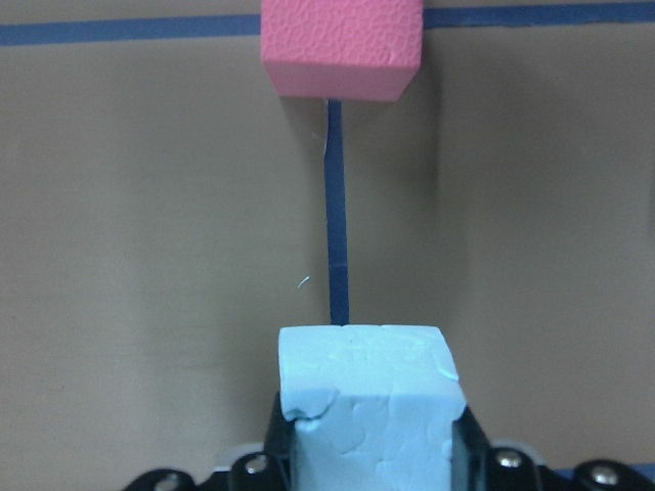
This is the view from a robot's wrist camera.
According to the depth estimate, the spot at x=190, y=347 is 9.6 inches from the camera.
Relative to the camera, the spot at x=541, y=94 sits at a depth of 9.3 inches.
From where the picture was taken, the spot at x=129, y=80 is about 9.1 inches away.
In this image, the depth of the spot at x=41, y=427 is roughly 9.7 inches.
